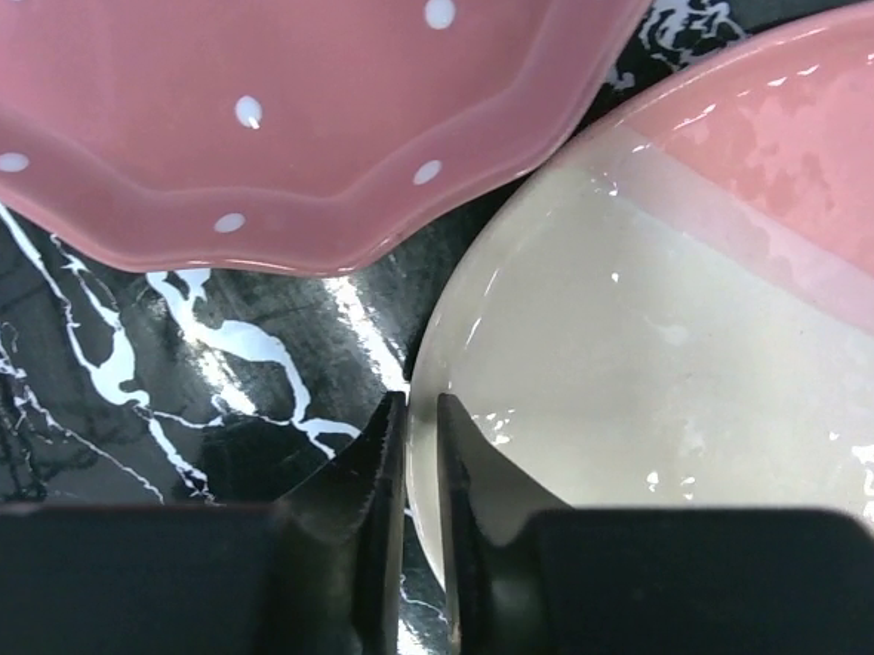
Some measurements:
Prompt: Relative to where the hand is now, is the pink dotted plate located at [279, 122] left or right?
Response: left

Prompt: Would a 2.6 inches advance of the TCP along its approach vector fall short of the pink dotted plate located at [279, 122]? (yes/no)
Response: no

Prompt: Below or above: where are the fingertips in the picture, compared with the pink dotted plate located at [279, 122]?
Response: below

